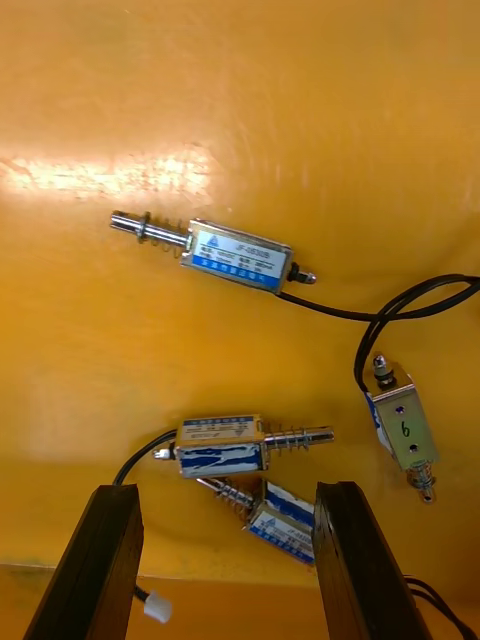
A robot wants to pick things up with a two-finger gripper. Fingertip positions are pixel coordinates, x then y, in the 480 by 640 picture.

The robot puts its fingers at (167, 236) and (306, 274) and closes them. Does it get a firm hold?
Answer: Yes

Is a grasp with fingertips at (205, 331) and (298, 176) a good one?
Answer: Yes

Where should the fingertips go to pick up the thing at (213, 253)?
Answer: [[221, 309], [254, 192]]

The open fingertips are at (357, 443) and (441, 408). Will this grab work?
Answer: Yes

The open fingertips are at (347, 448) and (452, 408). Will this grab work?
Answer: Yes

